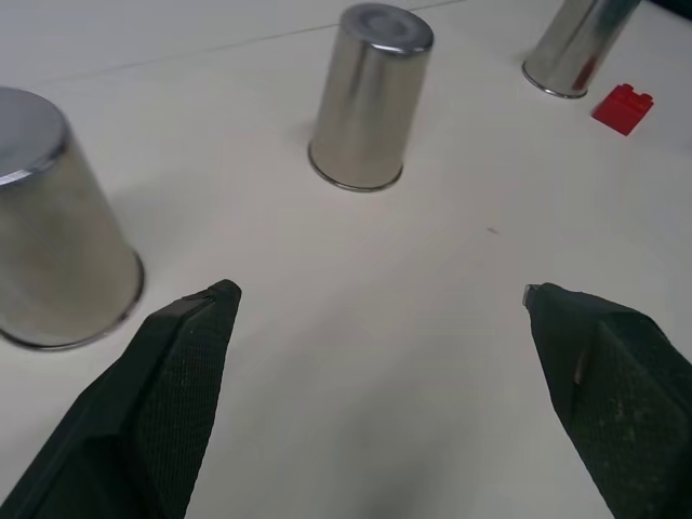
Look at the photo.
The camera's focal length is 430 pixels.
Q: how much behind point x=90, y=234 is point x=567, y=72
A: 0.201 meters
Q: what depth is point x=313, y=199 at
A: 0.240 meters
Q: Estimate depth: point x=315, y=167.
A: 0.256 meters
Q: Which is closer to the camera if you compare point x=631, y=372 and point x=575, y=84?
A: Point x=631, y=372
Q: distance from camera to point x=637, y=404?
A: 0.063 meters
